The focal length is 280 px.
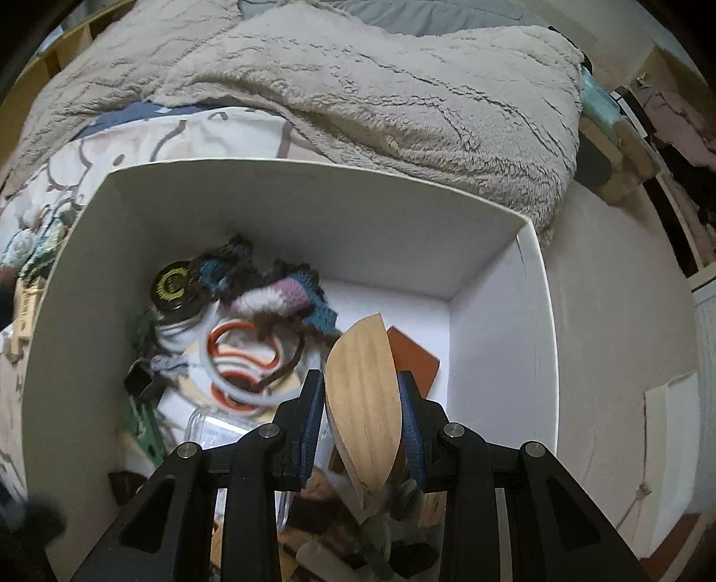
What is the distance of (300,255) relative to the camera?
0.189 meters

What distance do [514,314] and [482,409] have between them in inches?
2.38

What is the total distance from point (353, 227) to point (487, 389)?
4.88 inches

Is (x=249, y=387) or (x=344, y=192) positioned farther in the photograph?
(x=249, y=387)

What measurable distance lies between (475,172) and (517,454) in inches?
8.81

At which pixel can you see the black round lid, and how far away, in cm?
(176, 285), 17.9 cm

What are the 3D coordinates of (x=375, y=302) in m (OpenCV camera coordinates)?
(0.012, -0.005, 0.218)

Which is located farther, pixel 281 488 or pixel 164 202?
pixel 164 202

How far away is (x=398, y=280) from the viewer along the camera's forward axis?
8.10 inches

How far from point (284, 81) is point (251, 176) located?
210mm

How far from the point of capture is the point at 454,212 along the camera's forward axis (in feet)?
0.433

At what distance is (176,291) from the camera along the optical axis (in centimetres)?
17.7

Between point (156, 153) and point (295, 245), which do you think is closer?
point (295, 245)

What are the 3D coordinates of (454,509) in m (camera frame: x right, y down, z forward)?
(0.021, 0.045, 0.048)

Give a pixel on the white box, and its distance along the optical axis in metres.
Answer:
(287, 211), 0.146 metres

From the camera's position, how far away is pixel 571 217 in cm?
33.3

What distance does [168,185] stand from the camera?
0.124m

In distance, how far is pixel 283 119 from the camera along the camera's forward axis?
0.246 metres

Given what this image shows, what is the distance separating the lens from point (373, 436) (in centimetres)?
9.0
